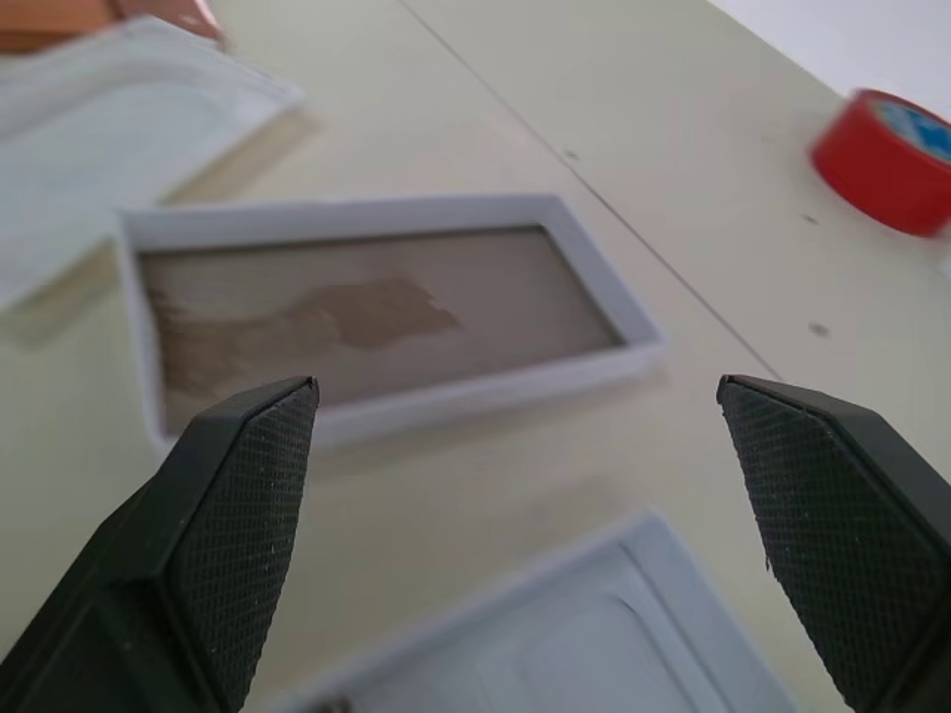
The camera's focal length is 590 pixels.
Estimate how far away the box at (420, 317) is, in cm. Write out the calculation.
Actual size ≈ 19.9 cm
Edges: (131, 331), (644, 307)
Size in the image = √((644 − 131)² + (331 − 307)²) = 514 px
Distance from the camera = focal length × actual size ÷ size in the image = 590 × 19.9 ÷ 514 = 22.8 cm
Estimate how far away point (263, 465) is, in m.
0.077
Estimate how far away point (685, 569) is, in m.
0.180
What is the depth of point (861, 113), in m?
0.387
